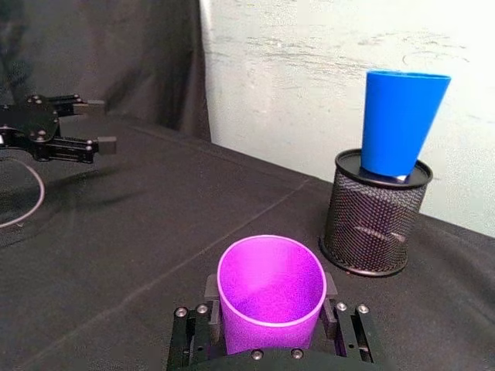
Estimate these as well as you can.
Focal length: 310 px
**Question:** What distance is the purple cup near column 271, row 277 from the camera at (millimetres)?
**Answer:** 171 millimetres

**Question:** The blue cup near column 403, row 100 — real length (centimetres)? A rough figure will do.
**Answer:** 8 centimetres

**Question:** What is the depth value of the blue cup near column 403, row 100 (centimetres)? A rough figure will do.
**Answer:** 23 centimetres

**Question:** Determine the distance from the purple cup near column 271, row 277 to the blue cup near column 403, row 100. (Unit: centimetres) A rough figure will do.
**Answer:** 17 centimetres

